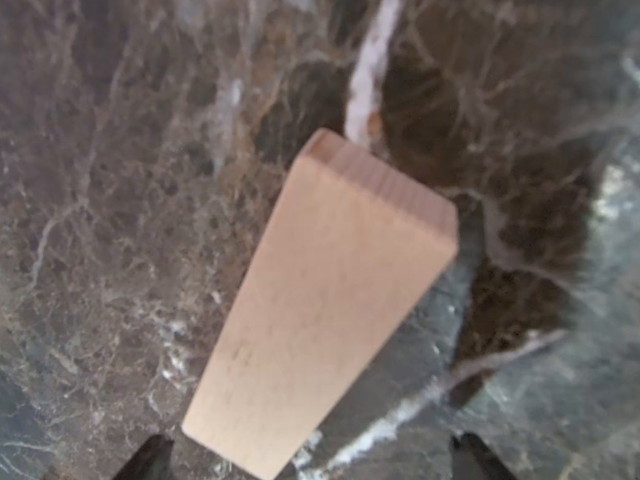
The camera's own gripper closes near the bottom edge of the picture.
> What is the two-direction offset between the gripper axis and the loose plank (centimeters)?
You'd go 0.1 centimeters to the right and 3.9 centimeters up.
> Guess how far the loose plank is from the lens. Use centimeters.
Close to 7.7 centimeters.
